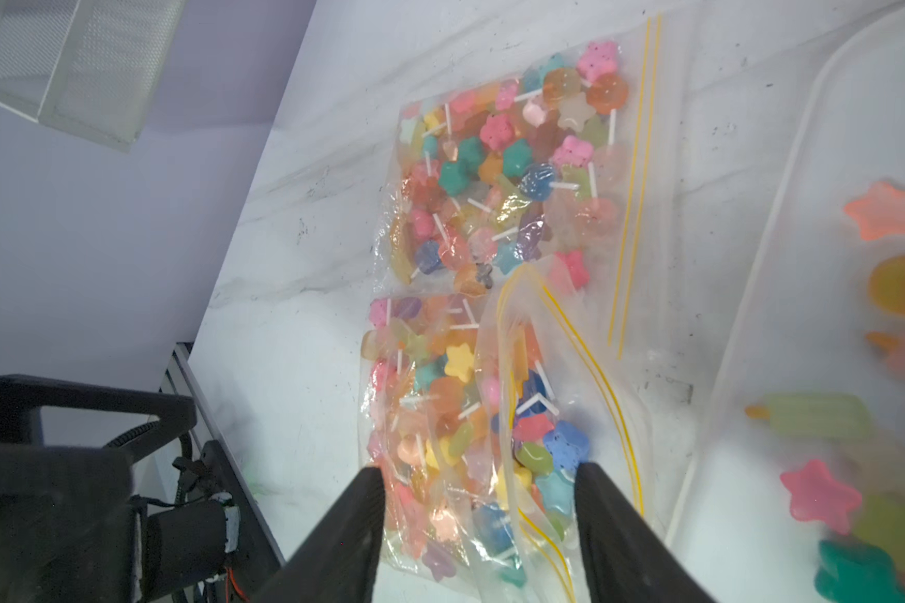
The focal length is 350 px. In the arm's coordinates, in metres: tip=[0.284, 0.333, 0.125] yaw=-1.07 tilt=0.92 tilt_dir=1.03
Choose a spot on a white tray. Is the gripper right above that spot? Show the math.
White tray: at (741, 560)
Where the gripper would land: (587, 444)
Error right in the picture ~ 0.057 m
Error up in the picture ~ -0.036 m
Picture right, in the arm's axes = (cos(yaw), sin(yaw)) = (cos(-1.07), sin(-1.07)) = (0.480, -0.877)
Picture up, in the arm's axes = (-sin(yaw), cos(yaw)) = (0.877, 0.480)
Move = error right * picture right + error up * picture up = 0.057 * (0.480, -0.877) + (-0.036) * (0.877, 0.480) = (-0.004, -0.067) m
Goal = tip + move = (0.284, 0.333) + (-0.004, -0.067) = (0.280, 0.266) m
Distance to move = sqrt((-0.004)**2 + (-0.067)**2) = 0.067 m
Lined up (within 0.02 m)? 0.067 >= 0.02, so no
